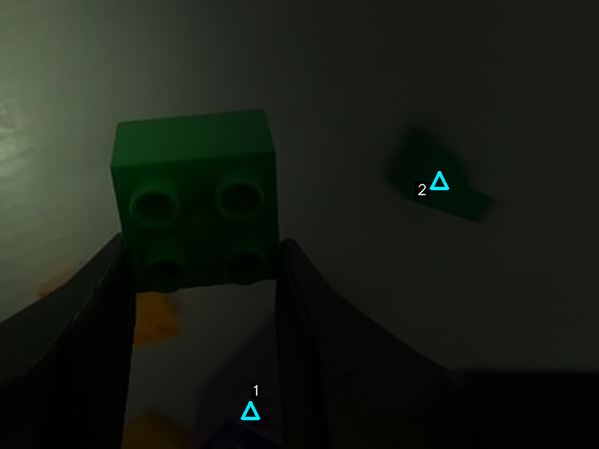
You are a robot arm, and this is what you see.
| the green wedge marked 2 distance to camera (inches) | 8 |
